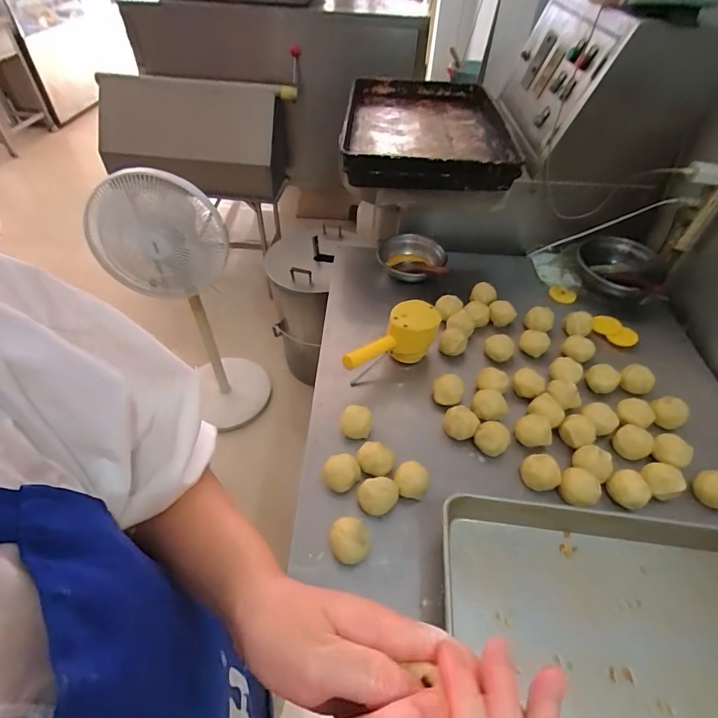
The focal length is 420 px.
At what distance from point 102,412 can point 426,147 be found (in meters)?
1.026

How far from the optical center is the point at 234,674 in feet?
1.095

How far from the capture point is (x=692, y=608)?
0.536 metres

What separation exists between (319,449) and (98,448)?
0.447m

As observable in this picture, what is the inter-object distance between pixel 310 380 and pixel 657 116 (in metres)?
1.408

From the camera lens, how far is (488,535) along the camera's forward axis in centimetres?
57.5

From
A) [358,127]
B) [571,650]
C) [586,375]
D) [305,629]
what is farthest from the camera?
[358,127]

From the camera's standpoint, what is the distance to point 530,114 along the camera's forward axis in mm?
1114

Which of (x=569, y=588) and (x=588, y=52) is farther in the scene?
(x=588, y=52)

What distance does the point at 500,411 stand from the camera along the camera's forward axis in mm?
724

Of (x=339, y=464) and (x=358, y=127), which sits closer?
(x=339, y=464)

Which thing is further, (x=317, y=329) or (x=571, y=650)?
(x=317, y=329)

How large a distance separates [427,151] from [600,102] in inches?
15.11

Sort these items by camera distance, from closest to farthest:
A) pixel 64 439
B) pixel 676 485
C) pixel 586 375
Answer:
pixel 64 439, pixel 676 485, pixel 586 375

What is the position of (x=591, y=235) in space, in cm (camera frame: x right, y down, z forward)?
(56.8, -30.0, 101.6)

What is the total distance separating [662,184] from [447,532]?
997 millimetres

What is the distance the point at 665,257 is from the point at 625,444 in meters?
0.573

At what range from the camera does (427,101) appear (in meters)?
1.302

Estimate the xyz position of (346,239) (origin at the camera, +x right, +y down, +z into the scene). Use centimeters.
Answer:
(-4.5, -44.0, 153.4)

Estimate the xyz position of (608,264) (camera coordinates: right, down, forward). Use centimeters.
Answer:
(62.9, -23.9, 104.8)

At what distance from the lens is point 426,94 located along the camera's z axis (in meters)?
1.307

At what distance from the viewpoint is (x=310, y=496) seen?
25.99 inches

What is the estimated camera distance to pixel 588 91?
2.890 feet
